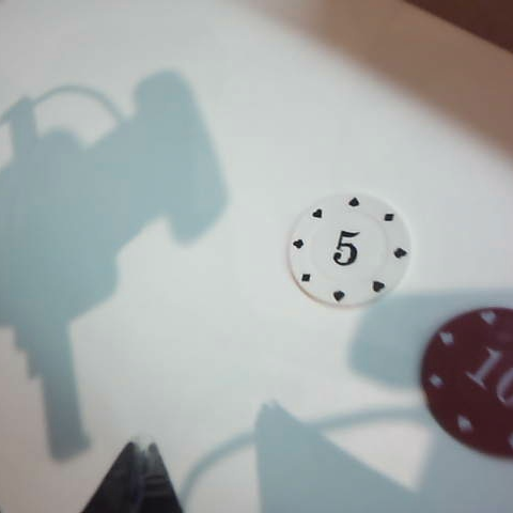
(1) Suppose the camera were aimed squarely at the white chip seen at [350, 251]. Which way, left or right, should it pan to center the dark red chip seen at [471, 374]?
Solution: Right
(2) If a detector's box slid from the white chip seen at [350, 251] onto the dark red chip seen at [471, 374] by mistake, did it slide left or right?
Solution: Right
